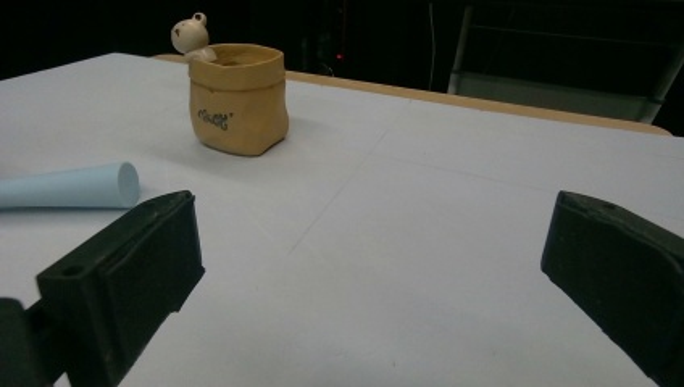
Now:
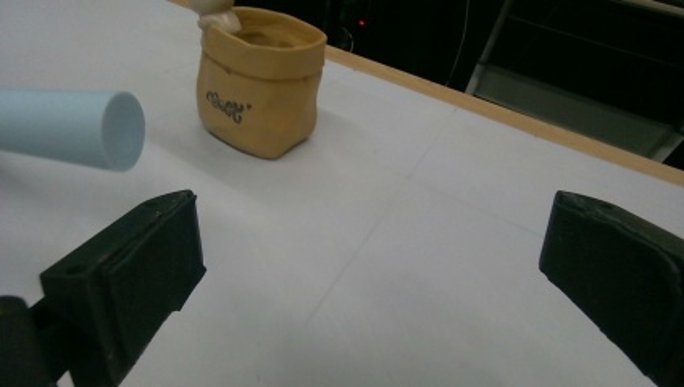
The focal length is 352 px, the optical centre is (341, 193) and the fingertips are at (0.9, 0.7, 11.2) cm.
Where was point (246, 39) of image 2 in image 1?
[221, 64]
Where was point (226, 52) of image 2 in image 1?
[208, 75]
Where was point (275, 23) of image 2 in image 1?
[244, 52]
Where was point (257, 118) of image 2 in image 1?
[239, 122]
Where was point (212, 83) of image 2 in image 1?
[200, 103]
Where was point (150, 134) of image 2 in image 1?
[158, 153]
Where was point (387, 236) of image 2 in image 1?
[352, 193]
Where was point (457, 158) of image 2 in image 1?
[411, 134]
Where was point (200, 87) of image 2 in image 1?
[193, 110]
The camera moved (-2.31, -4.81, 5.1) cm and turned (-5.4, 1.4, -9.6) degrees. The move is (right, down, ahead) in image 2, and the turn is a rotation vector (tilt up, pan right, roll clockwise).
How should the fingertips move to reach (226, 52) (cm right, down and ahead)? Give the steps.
Same point in image 1: (208, 75)
Lens distortion: small
With the camera's turn undone = (208, 75) rotated by (5.4, -1.4, 9.6) degrees = (218, 13)
Parallax in y = 13 - 52 = -39 px
Pixels from centre = 13 - 193 = -180 px
Depth = (focal length × move down - pixels from centre × move ahead) / parallax = (352 × (-4.81) - (-180) × 5.1) / (-39) = (-1693.12 - (-918)) / (-39) = -775.12 / (-39) = 19.9 cm
Right of the camera = (x - centre x) × depth / focal length = (226 - 341) × 19.9 / 352 = -6.5 cm
Down from the camera = (y - centre y) × depth / focal length = (52 - 193) × 19.9 / 352 = -8.0 cm
From the fingertips = (right, down, depth) - fingertips = (-6.5, -8.0, 19.9) - (0.9, 0.7, 11.2) = (-7.4, -8.7, 8.7) cm
Between the fingers? no
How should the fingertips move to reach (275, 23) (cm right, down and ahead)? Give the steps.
Same point in image 1: (244, 52)
Lens distortion: small
With the camera's turn undone = (244, 52) rotated by (5.4, -1.4, 9.6) degrees = (259, -5)
Parallax in y = -5 - 23 = -28 px
Pixels from centre = -5 - 193 = -198 px
Depth = (focal length × move down - pixels from centre × move ahead) / parallax = (352 × (-4.81) - (-198) × 5.1) / (-28) = (-1693.12 - (-1009.8)) / (-28) = -683.32 / (-28) = 24.4 cm
Right of the camera = (x - centre x) × depth / focal length = (275 - 341) × 24.4 / 352 = -4.6 cm
Down from the camera = (y - centre y) × depth / focal length = (23 - 193) × 24.4 / 352 = -11.8 cm
From the fingertips = (right, down, depth) - fingertips = (-4.6, -11.8, 24.4) - (0.9, 0.7, 11.2) = (-5.5, -12.5, 13.2) cm
Between the fingers? no
